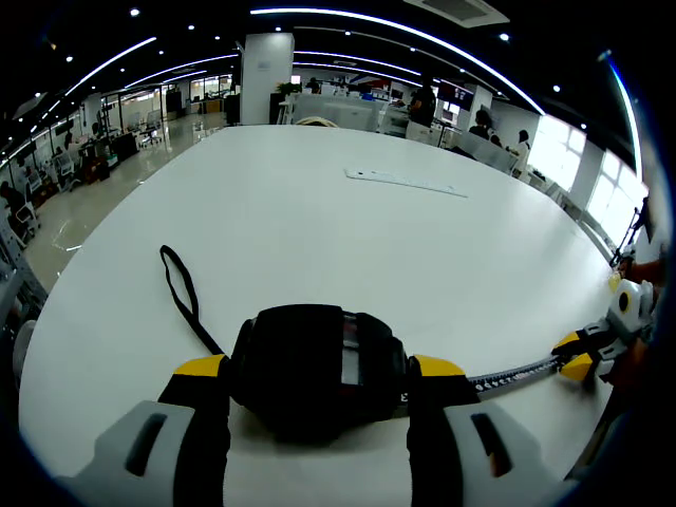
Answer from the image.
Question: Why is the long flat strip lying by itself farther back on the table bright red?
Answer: It isn't red; the strip is white.

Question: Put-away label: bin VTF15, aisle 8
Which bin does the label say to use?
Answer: Bin VTF15

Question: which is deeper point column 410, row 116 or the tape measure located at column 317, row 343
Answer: Point column 410, row 116 is further.

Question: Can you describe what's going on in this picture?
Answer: A gripper with grey and black fingers and yellow tips is holding a dark tape measure over a white table, while another gripper on the right holds the end of the pulled-out tape. A white ruler-like strip also lies on the table. Behind it is a large open office with people, desks, bright windows and curved strip lights on a dark ceiling.

